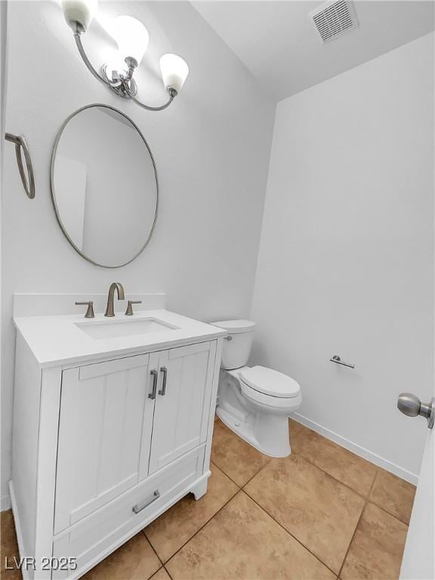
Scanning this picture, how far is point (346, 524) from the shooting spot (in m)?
1.22

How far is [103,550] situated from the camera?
94 centimetres

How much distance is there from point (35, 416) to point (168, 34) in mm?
1844

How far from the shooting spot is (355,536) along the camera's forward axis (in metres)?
1.17

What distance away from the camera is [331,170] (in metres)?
1.84

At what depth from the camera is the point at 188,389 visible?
1109mm

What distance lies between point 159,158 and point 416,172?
4.83 feet

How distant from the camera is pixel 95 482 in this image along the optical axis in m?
0.88

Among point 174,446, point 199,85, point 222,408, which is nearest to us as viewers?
point 174,446

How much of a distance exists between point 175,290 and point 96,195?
2.24ft

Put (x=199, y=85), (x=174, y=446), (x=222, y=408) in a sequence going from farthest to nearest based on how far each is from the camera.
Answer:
(x=222, y=408) → (x=199, y=85) → (x=174, y=446)

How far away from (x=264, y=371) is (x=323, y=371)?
1.42 ft

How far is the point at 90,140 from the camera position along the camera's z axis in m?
1.19

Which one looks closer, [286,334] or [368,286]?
[368,286]

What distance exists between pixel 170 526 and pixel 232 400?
34.7 inches

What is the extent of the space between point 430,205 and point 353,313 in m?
0.74

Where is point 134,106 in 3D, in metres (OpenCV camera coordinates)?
(-0.41, -0.91, 1.30)

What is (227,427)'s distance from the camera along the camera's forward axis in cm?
186

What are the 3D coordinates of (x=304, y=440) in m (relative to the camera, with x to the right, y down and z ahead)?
(0.60, 1.04, 1.80)

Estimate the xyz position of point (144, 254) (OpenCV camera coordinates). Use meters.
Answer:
(-0.40, -0.20, 1.45)

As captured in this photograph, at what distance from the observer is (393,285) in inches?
62.5

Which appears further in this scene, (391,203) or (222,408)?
(222,408)

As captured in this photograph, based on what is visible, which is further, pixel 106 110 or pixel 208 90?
pixel 208 90
